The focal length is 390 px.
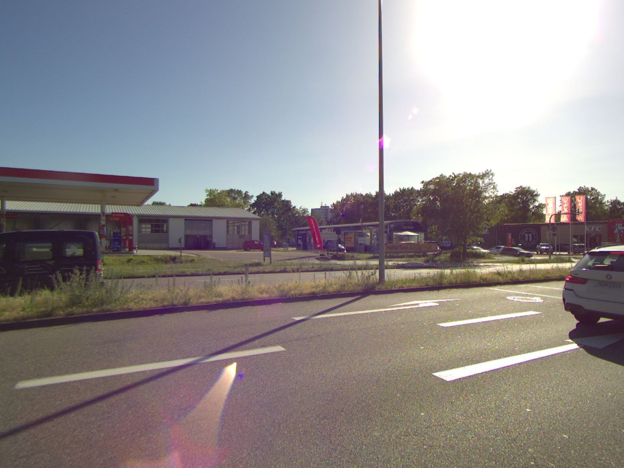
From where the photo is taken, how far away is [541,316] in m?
7.37

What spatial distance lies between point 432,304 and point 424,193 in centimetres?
3260

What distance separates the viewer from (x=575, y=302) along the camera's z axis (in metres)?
6.17

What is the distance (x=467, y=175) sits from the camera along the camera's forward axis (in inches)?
1481

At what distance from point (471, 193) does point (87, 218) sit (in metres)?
45.5

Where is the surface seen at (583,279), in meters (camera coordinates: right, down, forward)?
(4.50, 0.72, 6.30)

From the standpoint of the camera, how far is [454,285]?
1199 cm

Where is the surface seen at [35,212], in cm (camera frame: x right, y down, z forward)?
(-3295, -245, 4767)

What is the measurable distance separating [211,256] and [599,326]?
89.2 ft

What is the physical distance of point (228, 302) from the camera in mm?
8435

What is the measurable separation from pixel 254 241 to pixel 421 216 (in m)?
24.5

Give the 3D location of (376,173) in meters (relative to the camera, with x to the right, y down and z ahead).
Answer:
(1.90, -1.69, 11.28)

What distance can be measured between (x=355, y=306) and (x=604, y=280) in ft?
14.8

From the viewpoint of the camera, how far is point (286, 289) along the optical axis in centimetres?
947

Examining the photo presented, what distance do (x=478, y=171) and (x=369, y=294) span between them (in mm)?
33274

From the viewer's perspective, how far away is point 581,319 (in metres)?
6.94

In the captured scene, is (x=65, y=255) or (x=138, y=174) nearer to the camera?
(x=65, y=255)

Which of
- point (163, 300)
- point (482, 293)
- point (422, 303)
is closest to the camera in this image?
point (163, 300)

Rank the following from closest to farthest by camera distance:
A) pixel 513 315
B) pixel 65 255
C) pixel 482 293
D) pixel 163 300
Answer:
pixel 513 315 → pixel 163 300 → pixel 65 255 → pixel 482 293

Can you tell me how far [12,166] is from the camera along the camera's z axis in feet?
90.8

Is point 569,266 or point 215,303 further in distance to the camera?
point 215,303

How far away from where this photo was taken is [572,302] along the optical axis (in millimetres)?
6240

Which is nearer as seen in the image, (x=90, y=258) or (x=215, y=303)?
(x=215, y=303)
